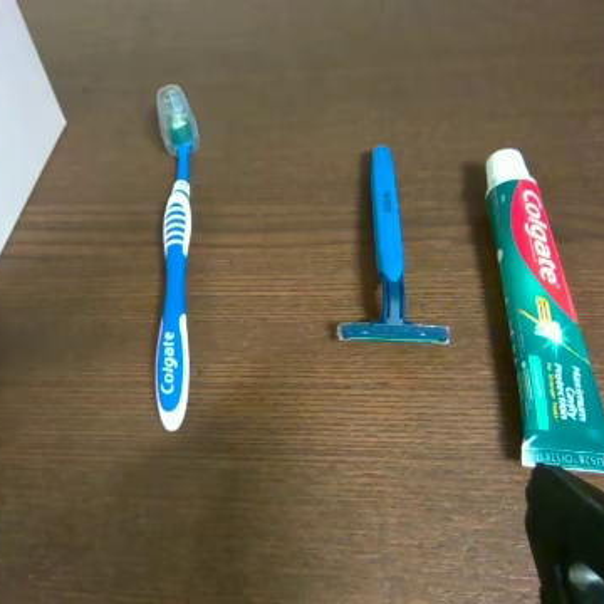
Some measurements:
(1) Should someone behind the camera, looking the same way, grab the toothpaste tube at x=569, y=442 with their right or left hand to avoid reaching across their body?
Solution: Right.
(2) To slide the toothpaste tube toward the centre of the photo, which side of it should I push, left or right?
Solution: Right.
